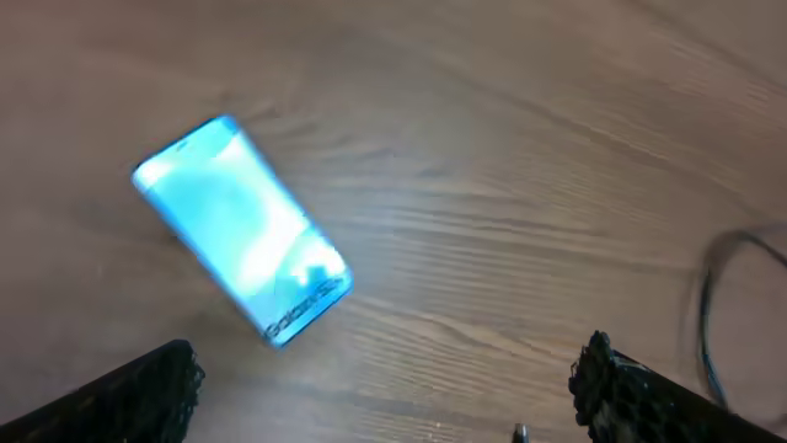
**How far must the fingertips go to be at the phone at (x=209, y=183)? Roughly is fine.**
23 centimetres

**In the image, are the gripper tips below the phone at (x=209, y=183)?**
yes

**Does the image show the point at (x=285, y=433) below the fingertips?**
yes

